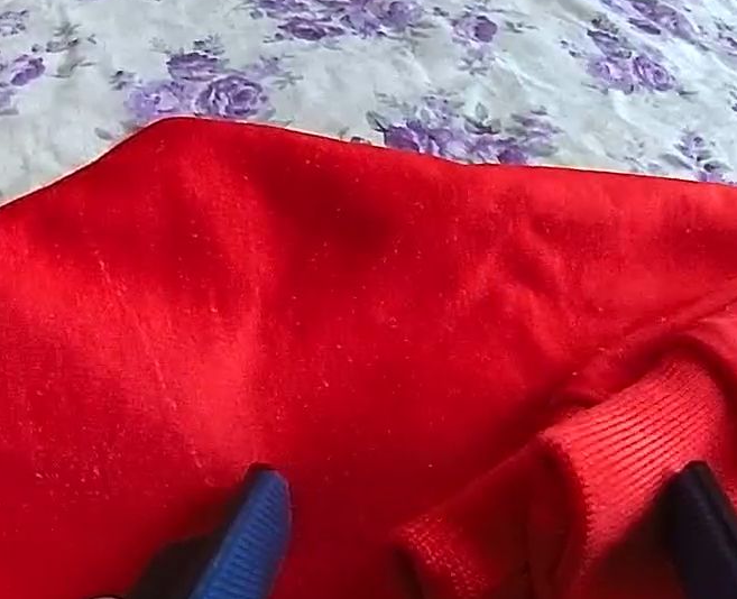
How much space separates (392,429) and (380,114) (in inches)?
4.36

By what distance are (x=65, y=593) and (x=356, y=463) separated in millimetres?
52

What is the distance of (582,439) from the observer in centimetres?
9.3

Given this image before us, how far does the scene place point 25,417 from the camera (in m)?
0.103

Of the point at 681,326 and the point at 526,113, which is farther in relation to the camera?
the point at 526,113

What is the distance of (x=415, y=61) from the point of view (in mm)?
215

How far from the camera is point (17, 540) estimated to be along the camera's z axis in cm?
9.4

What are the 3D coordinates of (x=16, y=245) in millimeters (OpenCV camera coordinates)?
(-66, -10, 116)

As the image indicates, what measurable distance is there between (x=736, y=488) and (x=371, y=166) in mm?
92

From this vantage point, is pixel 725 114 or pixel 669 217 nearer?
pixel 669 217

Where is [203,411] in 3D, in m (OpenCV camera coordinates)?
(-0.027, 0.018, 0.110)

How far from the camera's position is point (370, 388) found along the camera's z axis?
116mm

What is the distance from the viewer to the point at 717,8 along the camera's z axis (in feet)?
1.029

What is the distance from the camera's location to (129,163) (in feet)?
0.419

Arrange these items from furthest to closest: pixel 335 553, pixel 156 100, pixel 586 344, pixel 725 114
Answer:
1. pixel 725 114
2. pixel 156 100
3. pixel 586 344
4. pixel 335 553

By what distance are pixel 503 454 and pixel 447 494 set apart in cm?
1.2

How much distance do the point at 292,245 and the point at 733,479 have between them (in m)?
0.090

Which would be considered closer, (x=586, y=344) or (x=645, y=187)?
(x=586, y=344)

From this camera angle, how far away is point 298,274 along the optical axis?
129 millimetres

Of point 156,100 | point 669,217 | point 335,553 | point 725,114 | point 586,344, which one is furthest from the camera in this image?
point 725,114

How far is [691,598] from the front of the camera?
8.3 centimetres

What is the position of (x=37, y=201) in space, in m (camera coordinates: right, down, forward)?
(-0.064, -0.019, 0.122)

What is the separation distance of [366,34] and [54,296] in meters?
0.153
